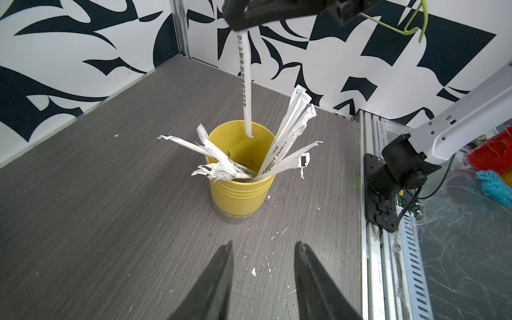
Sliding the straws at <288, 130> over to the storage container at <240, 191> would move it in the image in this vertical direction: down.
Best lateral move for the gripper to clear the straws at <288, 130>: left.
As seen in the photo, from the storage container at <240, 191> the gripper is off to the right.
